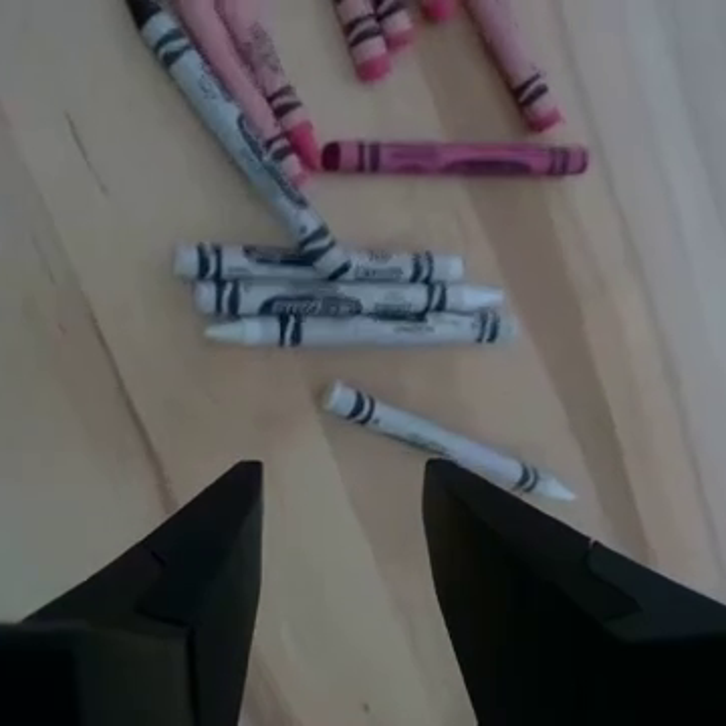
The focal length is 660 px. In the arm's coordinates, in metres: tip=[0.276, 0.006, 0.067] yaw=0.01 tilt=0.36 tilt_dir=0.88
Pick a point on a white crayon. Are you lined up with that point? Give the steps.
White crayon: pixel (349, 404)
Spot straight below the gripper: (260, 407)
Gap right in the image ~ 0.025 m
Gap up in the image ~ 0.001 m
Image right, in the arm's axes = (cos(yaw), sin(yaw)) = (cos(0.01), sin(0.01)) = (1.000, 0.010)
Image up, in the arm's axes = (-sin(yaw), cos(yaw)) = (-0.010, 1.000)
Move = gap right * image right + gap up * image up = 0.025 * (1.000, 0.010) + 0.001 * (-0.010, 1.000) = (0.025, 0.001) m
Goal = tip + move = (0.276, 0.006) + (0.025, 0.001) = (0.301, 0.007) m
Distance to move = sqrt(0.025**2 + 0.001**2) = 0.025 m
Lined up (within 0.02 m)? 0.025 >= 0.02, so no
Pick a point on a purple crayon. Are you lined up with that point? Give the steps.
Purple crayon: pixel (353, 158)
Spot straight below the gripper: (260, 407)
Gap right in the image ~ 0.025 m
Gap up in the image ~ 0.069 m
Image right, in the arm's axes = (cos(yaw), sin(yaw)) = (cos(0.01), sin(0.01)) = (1.000, 0.010)
Image up, in the arm's axes = (-sin(yaw), cos(yaw)) = (-0.010, 1.000)
Move = gap right * image right + gap up * image up = 0.025 * (1.000, 0.010) + 0.069 * (-0.010, 1.000) = (0.024, 0.069) m
Goal = tip + move = (0.276, 0.006) + (0.024, 0.069) = (0.300, 0.075) m
Distance to move = sqrt(0.024**2 + 0.069**2) = 0.073 m
Lined up (within 0.02 m)? 0.073 >= 0.02, so no
